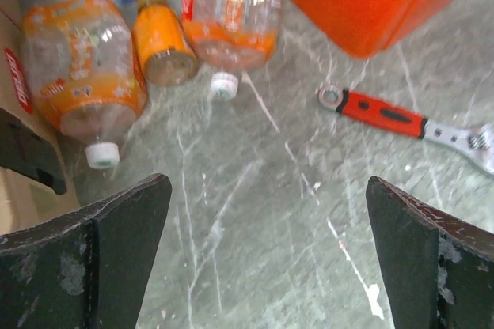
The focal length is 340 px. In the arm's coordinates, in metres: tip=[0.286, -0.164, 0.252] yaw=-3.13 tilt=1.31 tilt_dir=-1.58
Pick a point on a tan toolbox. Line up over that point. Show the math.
Tan toolbox: pixel (1, 202)
Going straight down, the gripper lands at: (258, 247)
Gap right in the picture ≈ -0.147 m
Gap up in the picture ≈ 0.001 m
Picture right, in the arm's axes = (cos(yaw), sin(yaw)) = (cos(-3.13), sin(-3.13)) = (-1.000, -0.012)
Picture up, in the arm's axes = (-sin(yaw), cos(yaw)) = (0.012, -1.000)
Move = gap right × picture right + gap up × picture up = -0.147 × (-1.000, -0.012) + 0.001 × (0.012, -1.000) = (0.147, 0.001) m
New position = tip + move = (0.286, -0.164) + (0.147, 0.001) = (0.433, -0.163) m
Distance to move = √(0.147² + 0.001²) = 0.147 m
Lined up to begin with (within 0.02 m)? 0.147 ≥ 0.02, so no
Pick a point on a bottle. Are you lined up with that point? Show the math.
Bottle: pixel (87, 88)
Going straight down, the gripper lands at: (258, 247)
Gap right in the picture ≈ -0.176 m
Gap up in the picture ≈ 0.140 m
Picture right, in the arm's axes = (cos(yaw), sin(yaw)) = (cos(-3.13), sin(-3.13)) = (-1.000, -0.012)
Picture up, in the arm's axes = (-sin(yaw), cos(yaw)) = (0.012, -1.000)
Move = gap right × picture right + gap up × picture up = -0.176 × (-1.000, -0.012) + 0.140 × (0.012, -1.000) = (0.178, -0.138) m
New position = tip + move = (0.286, -0.164) + (0.178, -0.138) = (0.464, -0.302) m
Distance to move = √(0.178² + (-0.138)²) = 0.225 m
Lined up (within 0.02 m)? 0.225 ≥ 0.02, so no
